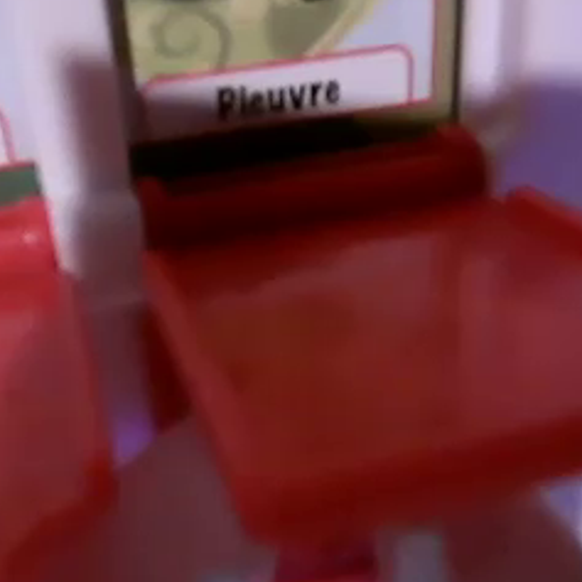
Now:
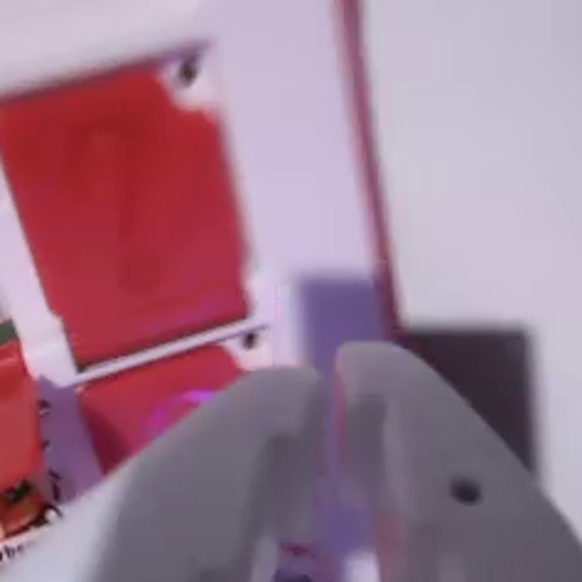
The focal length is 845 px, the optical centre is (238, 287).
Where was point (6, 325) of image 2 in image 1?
[19, 170]
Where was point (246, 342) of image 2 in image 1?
hidden
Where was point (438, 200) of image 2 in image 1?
out of view
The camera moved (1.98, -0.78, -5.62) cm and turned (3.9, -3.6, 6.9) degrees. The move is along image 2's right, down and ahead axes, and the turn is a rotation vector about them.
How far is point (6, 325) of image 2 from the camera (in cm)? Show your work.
Same point in image 1: (19, 170)
Lens distortion: small
Without the rotation = (19, 170) rotated by (-3.9, 3.6, -6.9) degrees = (67, 253)
Disparity in y = 253 - 325 = -72 px
Pixels from centre = 253 - 287 = -34 px
Depth = (focal length * move down - pixels from centre * move ahead) / disparity = (845 * (-0.78) - (-34) * (-5.62)) / (-72) = (-659.1 - 191.08) / (-72) = -850.18 / (-72) = 11.8 cm
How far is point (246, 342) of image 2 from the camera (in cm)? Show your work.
Same point in image 1: hidden, so can't triangulate
Estimated depth ~ 12.3 cm
